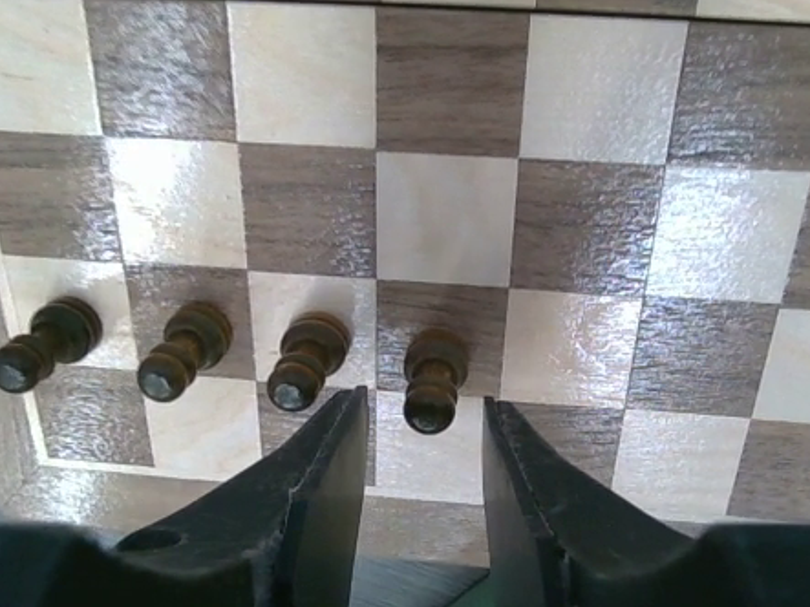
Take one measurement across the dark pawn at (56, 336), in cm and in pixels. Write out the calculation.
Real span ~ 2.9 cm
Edge pixels: (3, 388), (89, 306)
Apparent span = sqrt((89 - 3)**2 + (388 - 306)**2) = 119 px
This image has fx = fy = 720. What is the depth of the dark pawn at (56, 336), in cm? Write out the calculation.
Distance = focal length * real span / apparent span = 720 * 2.9 / 119 = 17.5 cm
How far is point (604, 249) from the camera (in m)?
0.16
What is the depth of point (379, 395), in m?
0.18
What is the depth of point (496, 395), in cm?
17.6
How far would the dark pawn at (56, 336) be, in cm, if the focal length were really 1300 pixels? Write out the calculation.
Distance = focal length * real span / apparent span = 1300 * 2.9 / 119 = 31.7 cm
